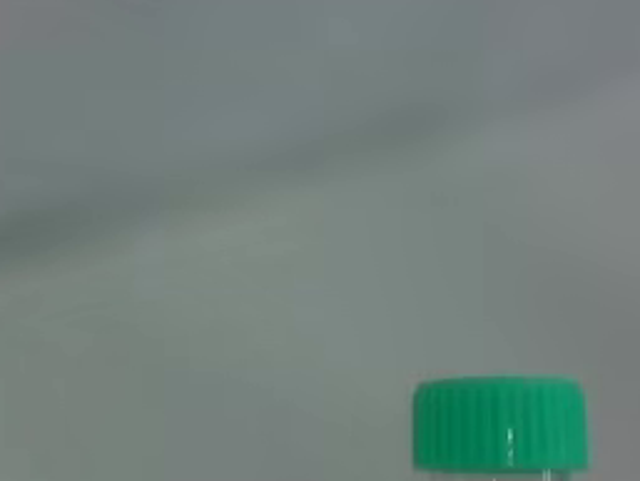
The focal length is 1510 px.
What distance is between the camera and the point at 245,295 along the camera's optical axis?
51.7 cm

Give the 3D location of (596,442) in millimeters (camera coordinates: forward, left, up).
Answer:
(541, -95, -71)

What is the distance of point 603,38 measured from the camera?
2.414 feet

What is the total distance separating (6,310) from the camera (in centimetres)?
45.9

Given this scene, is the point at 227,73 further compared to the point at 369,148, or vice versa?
the point at 369,148

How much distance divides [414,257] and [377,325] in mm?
51

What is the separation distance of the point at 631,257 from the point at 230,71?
21.1 centimetres

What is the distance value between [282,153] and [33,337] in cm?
16.4

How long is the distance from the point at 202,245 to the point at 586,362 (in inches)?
5.99

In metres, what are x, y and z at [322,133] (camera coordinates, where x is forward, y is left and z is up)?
(0.600, -0.001, 0.042)

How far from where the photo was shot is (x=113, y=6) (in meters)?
0.45

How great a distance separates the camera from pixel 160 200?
21.16 inches

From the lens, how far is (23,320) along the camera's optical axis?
0.46m

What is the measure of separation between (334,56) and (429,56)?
6.7cm

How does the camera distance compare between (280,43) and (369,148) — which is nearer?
(280,43)

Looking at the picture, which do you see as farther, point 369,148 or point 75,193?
point 369,148

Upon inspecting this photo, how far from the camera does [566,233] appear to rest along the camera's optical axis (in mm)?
639

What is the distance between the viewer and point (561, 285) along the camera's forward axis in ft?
1.99

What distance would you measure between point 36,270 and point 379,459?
0.12 m

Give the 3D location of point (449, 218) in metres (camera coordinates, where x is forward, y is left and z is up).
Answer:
(0.610, -0.051, 0.009)

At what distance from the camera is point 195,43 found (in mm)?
496
